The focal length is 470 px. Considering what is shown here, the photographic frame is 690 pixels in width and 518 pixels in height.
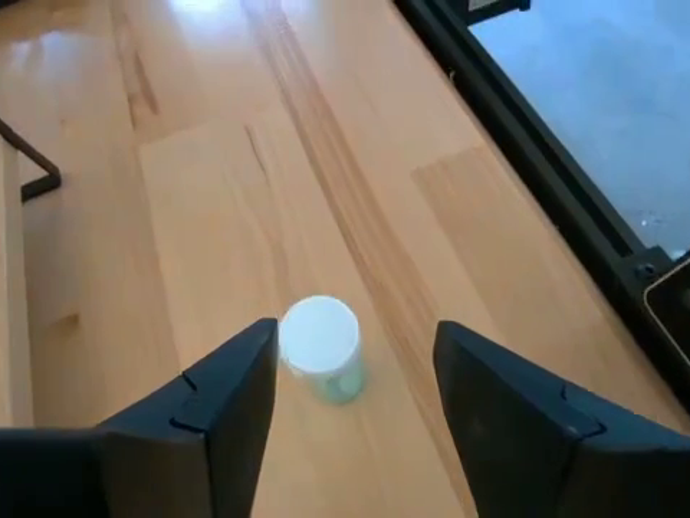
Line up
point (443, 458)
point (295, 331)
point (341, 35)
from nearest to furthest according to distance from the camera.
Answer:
point (295, 331) < point (443, 458) < point (341, 35)

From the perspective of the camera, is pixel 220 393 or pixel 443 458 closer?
pixel 220 393

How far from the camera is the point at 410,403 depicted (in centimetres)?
19.7

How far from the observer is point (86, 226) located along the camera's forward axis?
256 millimetres

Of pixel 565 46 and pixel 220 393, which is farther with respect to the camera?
pixel 565 46

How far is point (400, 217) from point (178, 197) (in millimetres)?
124

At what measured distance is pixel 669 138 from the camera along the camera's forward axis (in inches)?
48.07

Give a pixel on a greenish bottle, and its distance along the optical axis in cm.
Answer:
(324, 346), 15.0 cm

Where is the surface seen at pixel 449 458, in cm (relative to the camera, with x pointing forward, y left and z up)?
(18.6, -4.1, -7.9)

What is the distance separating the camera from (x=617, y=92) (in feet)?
4.281

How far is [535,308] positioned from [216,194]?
17.3 centimetres

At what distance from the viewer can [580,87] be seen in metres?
1.330

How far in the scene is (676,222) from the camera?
3.649 ft

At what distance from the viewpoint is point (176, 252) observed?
0.242m

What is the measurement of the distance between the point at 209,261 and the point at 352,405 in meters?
0.104

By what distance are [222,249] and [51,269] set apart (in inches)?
3.87

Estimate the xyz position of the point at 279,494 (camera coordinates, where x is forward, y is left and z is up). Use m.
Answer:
(0.185, 0.027, -0.095)

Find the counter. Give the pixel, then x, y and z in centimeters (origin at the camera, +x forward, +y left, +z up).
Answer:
[212, 202], at (25.5, 7.4, 3.2)

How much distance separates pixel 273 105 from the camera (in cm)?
28.4
